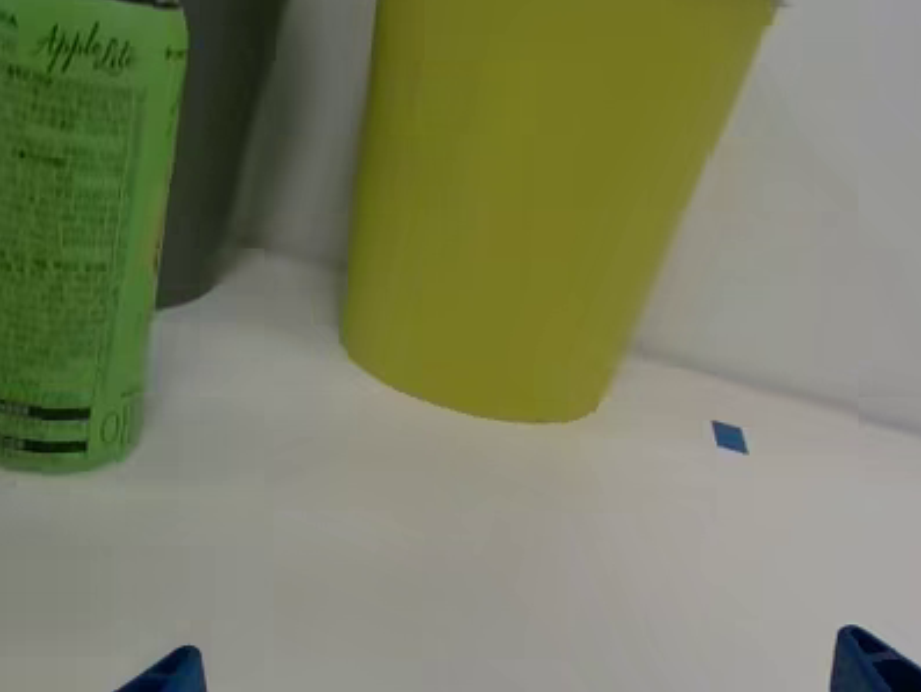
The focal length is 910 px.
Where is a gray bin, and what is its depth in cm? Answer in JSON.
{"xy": [223, 49], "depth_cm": 42.9}
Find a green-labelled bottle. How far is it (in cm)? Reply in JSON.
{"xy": [63, 159], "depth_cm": 27.2}
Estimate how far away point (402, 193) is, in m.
0.434
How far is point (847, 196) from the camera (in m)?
0.581
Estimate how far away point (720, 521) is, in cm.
43.5
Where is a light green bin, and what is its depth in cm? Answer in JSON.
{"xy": [537, 166], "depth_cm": 40.7}
